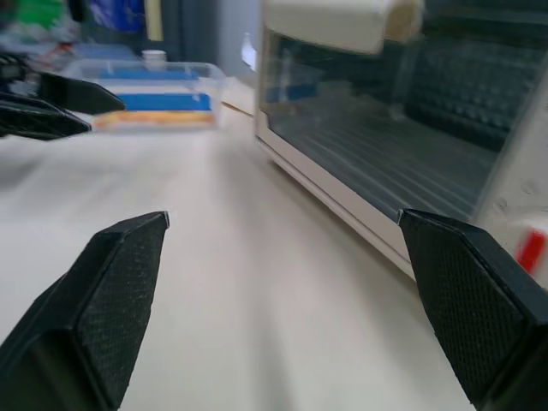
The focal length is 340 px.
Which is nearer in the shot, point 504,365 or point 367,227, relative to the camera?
point 504,365

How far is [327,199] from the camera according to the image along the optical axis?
275mm

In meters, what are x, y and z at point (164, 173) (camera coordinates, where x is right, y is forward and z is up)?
(-0.114, 0.367, 0.033)

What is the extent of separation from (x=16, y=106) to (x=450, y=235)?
0.286 meters

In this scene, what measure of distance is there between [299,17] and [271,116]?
14.7 cm

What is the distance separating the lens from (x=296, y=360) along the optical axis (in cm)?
18.0

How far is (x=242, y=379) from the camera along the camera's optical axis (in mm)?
169

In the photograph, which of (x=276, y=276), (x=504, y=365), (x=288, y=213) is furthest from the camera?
(x=288, y=213)

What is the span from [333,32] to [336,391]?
0.623ft

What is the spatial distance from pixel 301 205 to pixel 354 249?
76 millimetres

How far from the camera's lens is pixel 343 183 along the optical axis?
10.13 inches

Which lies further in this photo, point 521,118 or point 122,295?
point 521,118

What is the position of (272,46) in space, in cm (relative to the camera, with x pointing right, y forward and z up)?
(0.2, 32.9, 15.3)

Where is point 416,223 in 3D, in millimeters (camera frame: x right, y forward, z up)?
(40, 92, -5)

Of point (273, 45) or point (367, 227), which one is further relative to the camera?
point (273, 45)

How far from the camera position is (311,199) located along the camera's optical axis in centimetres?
33.2

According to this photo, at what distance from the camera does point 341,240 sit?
27.4 centimetres

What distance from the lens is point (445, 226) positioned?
7.9cm

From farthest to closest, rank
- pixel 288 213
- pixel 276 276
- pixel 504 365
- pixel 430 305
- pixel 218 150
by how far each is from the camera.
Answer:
pixel 218 150 → pixel 288 213 → pixel 276 276 → pixel 430 305 → pixel 504 365

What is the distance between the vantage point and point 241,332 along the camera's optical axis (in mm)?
194

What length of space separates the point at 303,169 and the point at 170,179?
0.143 metres

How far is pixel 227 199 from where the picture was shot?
1.059 feet

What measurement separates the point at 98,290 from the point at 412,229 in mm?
79
